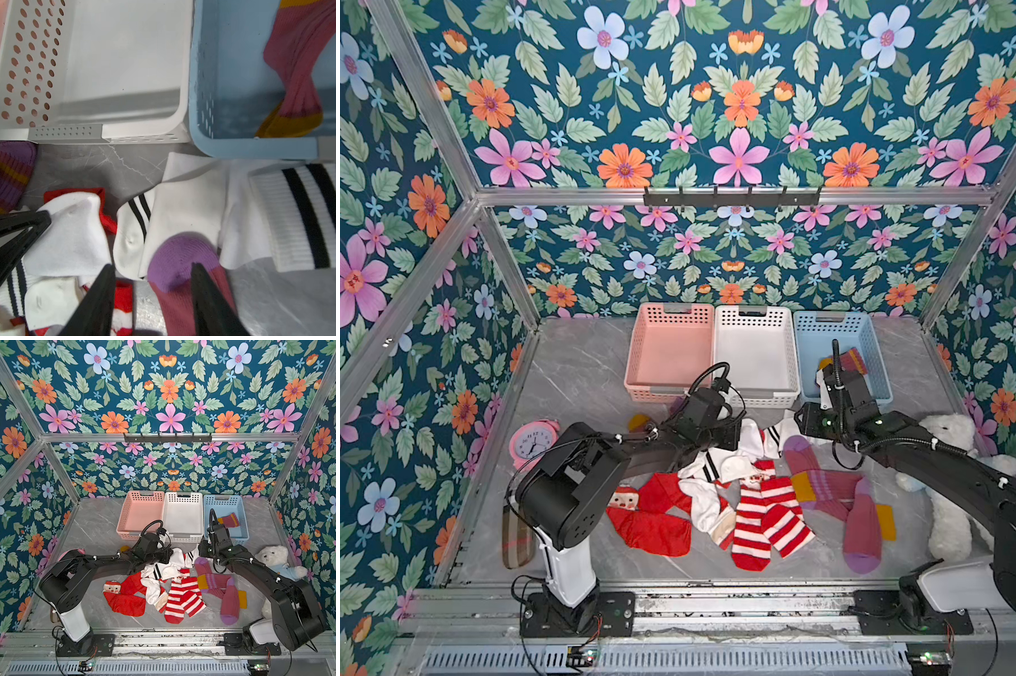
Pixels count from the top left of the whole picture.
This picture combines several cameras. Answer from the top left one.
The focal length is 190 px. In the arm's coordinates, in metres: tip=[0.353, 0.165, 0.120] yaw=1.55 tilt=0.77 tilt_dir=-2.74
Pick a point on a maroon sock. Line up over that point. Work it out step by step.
Maroon sock: pixel (179, 255)
Where the gripper would land: (184, 246)
Error right in the image ≈ -0.005 m
Error up in the image ≈ -0.007 m
Image right, in the arm's axes = (cos(yaw), sin(yaw)) = (cos(1.55), sin(1.55)) = (0.021, 1.000)
Image up, in the arm's axes = (-sin(yaw), cos(yaw)) = (-1.000, 0.021)
Move = error right × image right + error up × image up = -0.005 × (0.021, 1.000) + (-0.007) × (-1.000, 0.021) = (0.007, -0.005) m
New position = tip + move = (0.353, 0.165) + (0.007, -0.005) = (0.360, 0.160) m
Length of the move = √(0.007² + (-0.005)²) = 0.009 m
Lined up before the move (within 0.02 m)? 0.009 < 0.02, so yes
